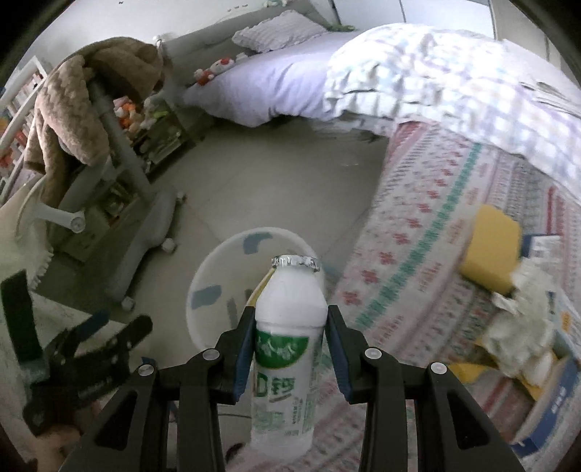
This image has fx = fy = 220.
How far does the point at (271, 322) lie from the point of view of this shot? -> 3.8 in.
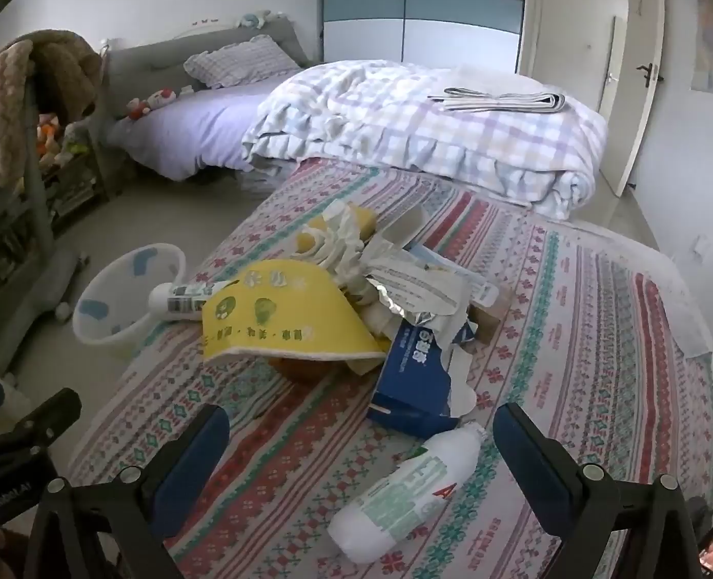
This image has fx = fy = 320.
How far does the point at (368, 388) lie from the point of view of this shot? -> 9.3 in.
